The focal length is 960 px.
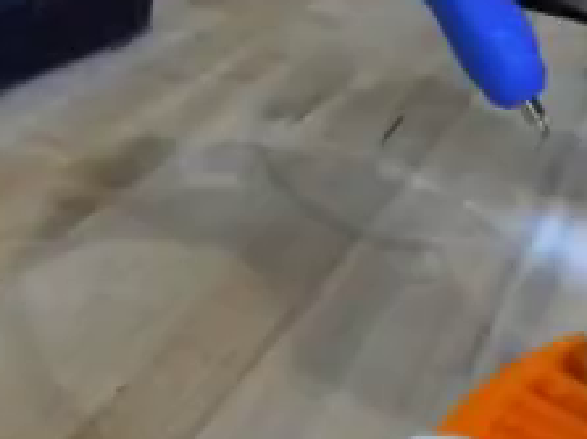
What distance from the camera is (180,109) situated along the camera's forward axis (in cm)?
66.8

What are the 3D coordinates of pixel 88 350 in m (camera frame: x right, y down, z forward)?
(-0.092, 0.060, 0.436)

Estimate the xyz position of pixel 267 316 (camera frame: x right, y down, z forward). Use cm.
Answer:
(-1.3, 4.8, 47.3)

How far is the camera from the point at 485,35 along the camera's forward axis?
1.632 ft

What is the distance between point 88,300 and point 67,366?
0.051 meters

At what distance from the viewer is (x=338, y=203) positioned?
57.7 cm

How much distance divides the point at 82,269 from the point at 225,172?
134 mm

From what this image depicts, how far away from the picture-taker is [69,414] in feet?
1.315

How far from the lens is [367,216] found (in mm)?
568

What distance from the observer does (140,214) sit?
546 mm

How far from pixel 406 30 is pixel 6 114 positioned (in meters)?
0.370

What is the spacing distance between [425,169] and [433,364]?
203 mm

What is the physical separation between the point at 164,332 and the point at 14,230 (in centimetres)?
11.6

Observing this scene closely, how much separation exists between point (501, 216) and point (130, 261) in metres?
0.228

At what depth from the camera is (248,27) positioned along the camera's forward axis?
32.21 inches

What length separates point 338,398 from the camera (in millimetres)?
424

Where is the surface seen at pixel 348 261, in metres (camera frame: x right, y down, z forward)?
(0.031, 0.023, 0.523)

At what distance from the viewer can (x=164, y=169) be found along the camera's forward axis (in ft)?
1.939
